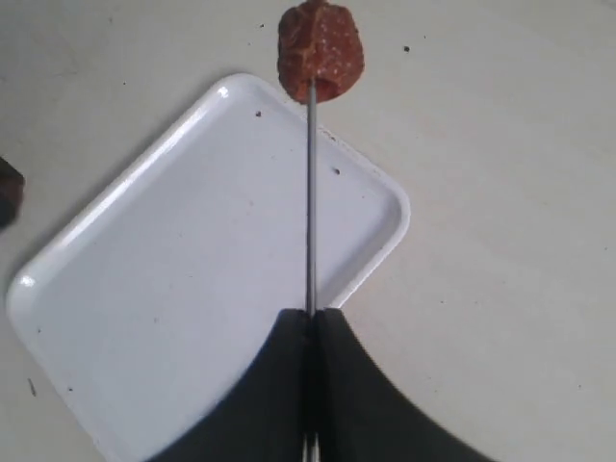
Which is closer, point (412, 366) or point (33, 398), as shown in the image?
point (412, 366)

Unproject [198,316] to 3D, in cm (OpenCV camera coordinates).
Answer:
(-7.5, 7.3, 33.3)

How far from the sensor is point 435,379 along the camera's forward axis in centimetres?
29.6

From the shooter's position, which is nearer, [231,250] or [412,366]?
[412,366]

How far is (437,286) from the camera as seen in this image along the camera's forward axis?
0.313 metres

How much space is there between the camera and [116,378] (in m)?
0.329

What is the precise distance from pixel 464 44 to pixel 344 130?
0.373ft

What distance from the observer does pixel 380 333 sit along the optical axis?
0.310 meters

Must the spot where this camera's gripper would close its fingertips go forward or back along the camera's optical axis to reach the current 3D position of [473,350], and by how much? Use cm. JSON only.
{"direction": "forward", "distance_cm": 17.7}

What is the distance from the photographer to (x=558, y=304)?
0.976 ft

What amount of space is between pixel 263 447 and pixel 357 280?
10.05 inches

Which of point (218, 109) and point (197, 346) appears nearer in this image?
point (197, 346)

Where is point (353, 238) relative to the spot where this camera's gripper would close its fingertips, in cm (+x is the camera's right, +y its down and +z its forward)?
(3.2, -1.5, 21.2)

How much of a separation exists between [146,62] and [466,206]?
292mm

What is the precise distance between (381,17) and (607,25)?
0.166 meters

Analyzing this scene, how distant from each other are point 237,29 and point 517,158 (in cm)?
25.0

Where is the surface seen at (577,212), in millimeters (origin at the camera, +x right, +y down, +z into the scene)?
(177, 0, 313)

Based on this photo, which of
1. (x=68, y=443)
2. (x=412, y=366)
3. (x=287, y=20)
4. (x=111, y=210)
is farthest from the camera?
(x=111, y=210)

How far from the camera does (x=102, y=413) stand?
1.059 ft

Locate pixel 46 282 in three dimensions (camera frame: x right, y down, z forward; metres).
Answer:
(-0.196, 0.053, 0.361)

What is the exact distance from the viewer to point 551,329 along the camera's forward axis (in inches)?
11.57

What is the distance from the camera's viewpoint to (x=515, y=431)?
0.918 ft

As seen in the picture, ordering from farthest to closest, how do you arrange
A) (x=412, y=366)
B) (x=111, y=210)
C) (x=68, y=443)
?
(x=111, y=210), (x=68, y=443), (x=412, y=366)

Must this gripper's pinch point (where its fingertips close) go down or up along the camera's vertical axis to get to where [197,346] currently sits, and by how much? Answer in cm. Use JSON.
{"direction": "down", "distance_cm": 5.8}

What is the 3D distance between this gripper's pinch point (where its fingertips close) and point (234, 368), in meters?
0.216

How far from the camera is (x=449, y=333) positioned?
30.3 cm

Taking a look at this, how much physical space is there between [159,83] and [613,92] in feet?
1.141
